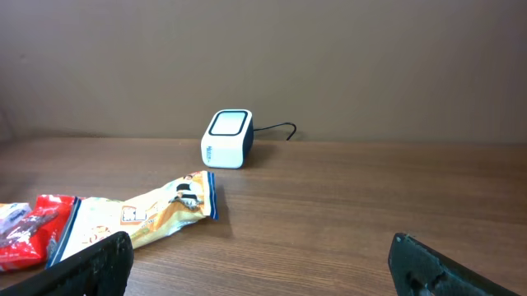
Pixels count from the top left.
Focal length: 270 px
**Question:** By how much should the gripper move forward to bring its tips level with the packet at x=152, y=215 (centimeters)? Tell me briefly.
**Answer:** 21.5 cm or so.

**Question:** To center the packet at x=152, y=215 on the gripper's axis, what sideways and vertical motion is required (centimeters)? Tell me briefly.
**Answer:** Move 14.7 cm left and 16.1 cm down.

